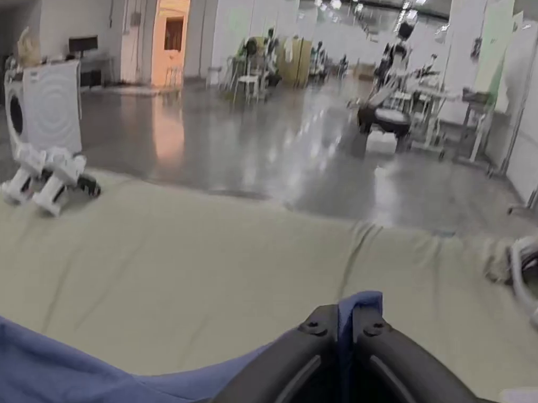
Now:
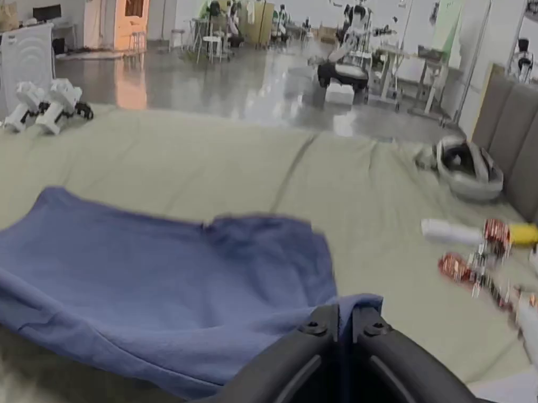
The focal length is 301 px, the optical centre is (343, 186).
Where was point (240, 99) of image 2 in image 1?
[277, 141]
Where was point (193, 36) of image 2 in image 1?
[230, 75]
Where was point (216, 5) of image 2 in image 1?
[253, 42]
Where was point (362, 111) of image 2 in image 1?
[405, 161]
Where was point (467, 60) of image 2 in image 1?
[515, 103]
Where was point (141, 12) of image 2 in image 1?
[180, 47]
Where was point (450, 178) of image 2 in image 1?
[532, 306]
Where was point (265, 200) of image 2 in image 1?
hidden
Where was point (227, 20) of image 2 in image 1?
[265, 59]
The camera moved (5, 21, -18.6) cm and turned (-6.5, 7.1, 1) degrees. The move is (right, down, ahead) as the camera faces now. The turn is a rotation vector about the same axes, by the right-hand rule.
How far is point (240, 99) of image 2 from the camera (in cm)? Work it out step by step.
In image 1: (277, 141)
Lens distortion: too large to triangulate
Depth: about 318.0 cm
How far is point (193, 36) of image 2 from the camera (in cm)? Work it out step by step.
In image 1: (230, 75)
Lens distortion: too large to triangulate
Depth: about 567.3 cm
